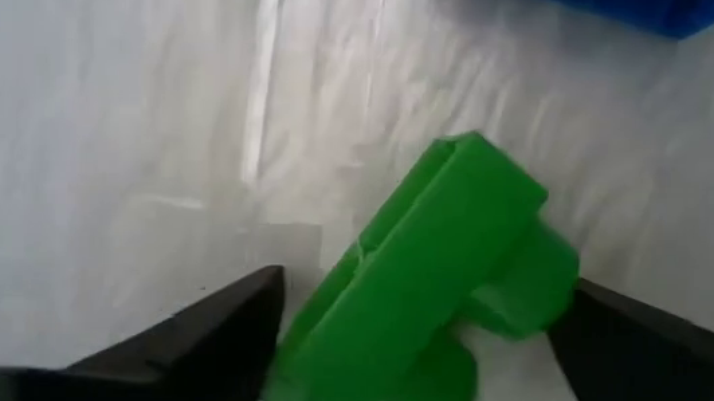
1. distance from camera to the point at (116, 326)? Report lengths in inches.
About 4.6 in.
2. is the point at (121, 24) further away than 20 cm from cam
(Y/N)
N.
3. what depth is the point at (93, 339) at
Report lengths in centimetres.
Depth: 11.8 cm.
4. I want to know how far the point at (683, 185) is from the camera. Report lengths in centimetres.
Estimated at 10.4 cm.
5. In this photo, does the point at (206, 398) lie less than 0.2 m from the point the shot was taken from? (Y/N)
Y.
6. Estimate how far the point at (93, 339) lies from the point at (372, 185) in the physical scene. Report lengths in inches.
Around 3.4 in.
